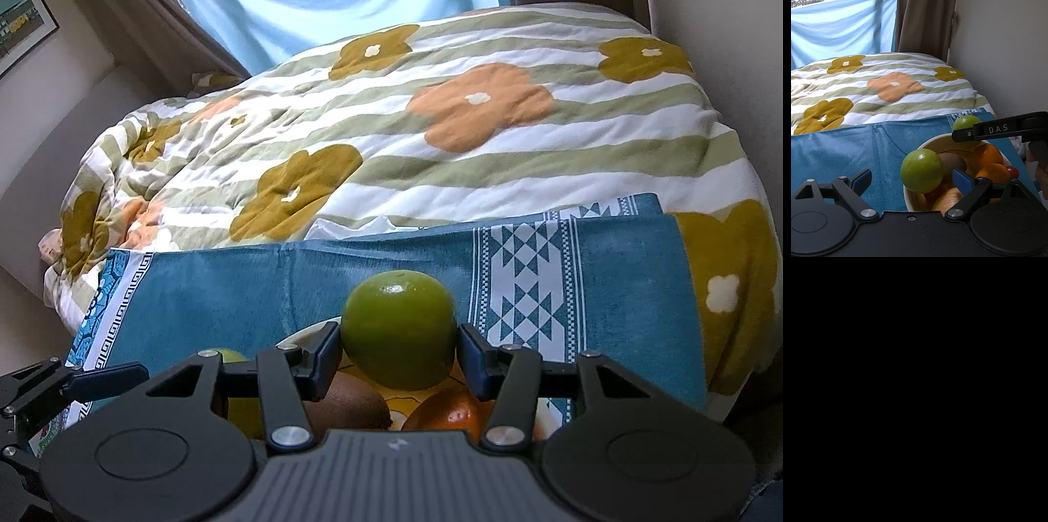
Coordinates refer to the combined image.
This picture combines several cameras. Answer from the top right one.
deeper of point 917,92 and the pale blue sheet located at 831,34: the pale blue sheet located at 831,34
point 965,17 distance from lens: 935 millimetres
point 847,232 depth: 42 millimetres
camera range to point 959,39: 1097 millimetres
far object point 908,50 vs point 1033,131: point 908,50
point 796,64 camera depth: 1005 millimetres
